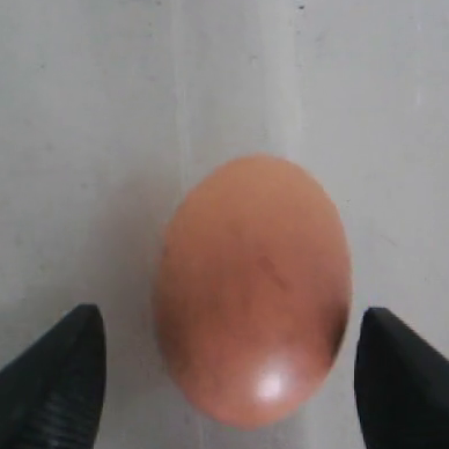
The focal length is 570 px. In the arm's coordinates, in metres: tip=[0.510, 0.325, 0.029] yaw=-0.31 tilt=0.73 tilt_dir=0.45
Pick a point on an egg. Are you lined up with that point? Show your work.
Egg: pixel (252, 287)
Spot straight below the gripper: (234, 346)
Gap right in the image ~ -0.005 m, after correcting for the viewing angle (in raw pixels, the point is right of the landing spot)
Gap up in the image ~ 0.012 m
Image right, in the arm's axes = (cos(yaw), sin(yaw)) = (cos(-0.31), sin(-0.31)) = (0.952, -0.305)
Image up, in the arm's axes = (-sin(yaw), cos(yaw)) = (0.305, 0.952)
Move = gap right * image right + gap up * image up = -0.005 * (0.952, -0.305) + 0.012 * (0.305, 0.952) = (-0.001, 0.013) m
Goal = tip + move = (0.510, 0.325) + (-0.001, 0.013) = (0.509, 0.338) m
Length of the move = sqrt((-0.001)**2 + 0.013**2) = 0.013 m
Lined up (within 0.02 m)? 0.013 < 0.02, so yes
